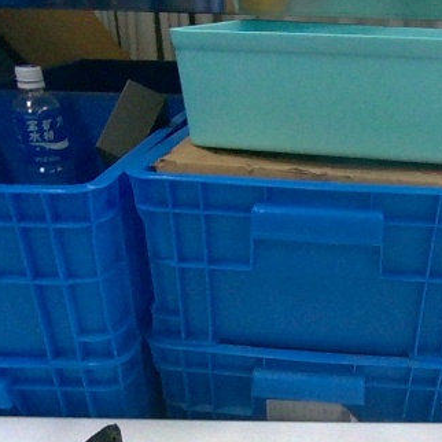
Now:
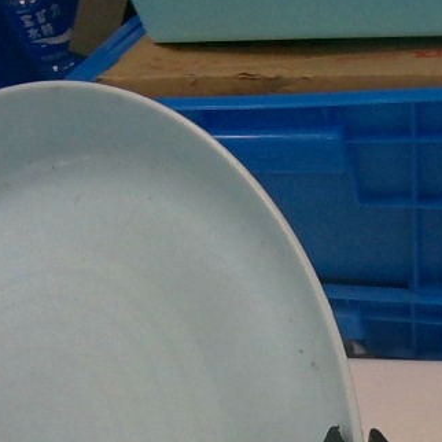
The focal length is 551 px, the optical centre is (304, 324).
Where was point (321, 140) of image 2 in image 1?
[368, 218]
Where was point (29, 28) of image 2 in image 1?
[32, 131]
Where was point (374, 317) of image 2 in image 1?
[373, 384]
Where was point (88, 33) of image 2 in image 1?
[119, 137]
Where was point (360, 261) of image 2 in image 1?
[369, 330]
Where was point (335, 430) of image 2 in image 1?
on the gripper
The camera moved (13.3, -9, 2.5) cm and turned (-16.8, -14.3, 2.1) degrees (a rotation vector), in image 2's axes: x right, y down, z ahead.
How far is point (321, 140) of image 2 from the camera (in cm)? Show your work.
In image 1: (368, 218)
Lens distortion: small
Corrected for the turn = (368, 218) rotated by (16.8, 14.3, -2.1) degrees = (524, 14)
Disparity in x = 524 - 321 = 203 px
Pixels from centre = 524 - 304 = 220 px
Depth = (focal length · move right - pixels from centre · move ahead) / disparity = (551 · 13.3 - 220 · 2.5) / 203 = (7328.3 - 550) / 203 = 6778.3 / 203 = 33.4 cm
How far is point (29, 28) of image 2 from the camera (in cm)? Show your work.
In image 1: (32, 131)
Lens distortion: too large to triangulate
Depth by eye ≈ 63.6 cm
